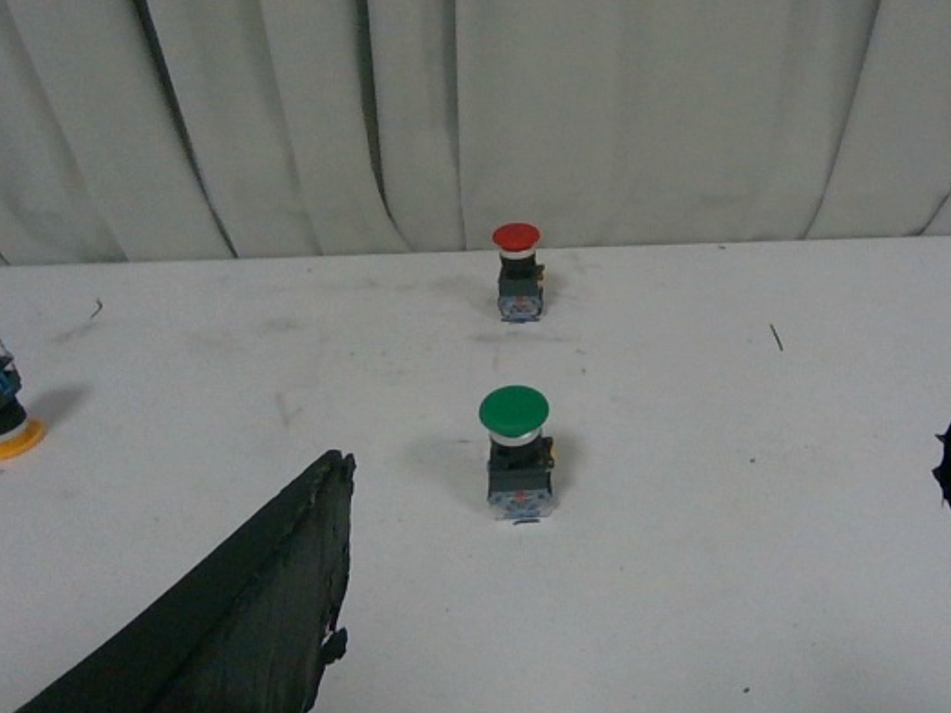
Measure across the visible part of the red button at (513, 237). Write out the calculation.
True size ≈ 3.6 cm
Endpoints: (492, 237), (538, 237)
Size in the image = 538 − 492 = 46 px
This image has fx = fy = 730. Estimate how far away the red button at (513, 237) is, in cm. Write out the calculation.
Distance = focal length × true size ÷ size in the image = 730 × 3.6 ÷ 46 = 57.1 cm
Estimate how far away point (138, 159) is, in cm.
63.5
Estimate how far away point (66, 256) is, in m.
0.709
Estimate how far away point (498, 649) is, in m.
0.356
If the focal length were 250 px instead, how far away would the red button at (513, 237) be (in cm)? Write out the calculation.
Distance = focal length × true size ÷ size in the image = 250 × 3.6 ÷ 46 = 19.6 cm
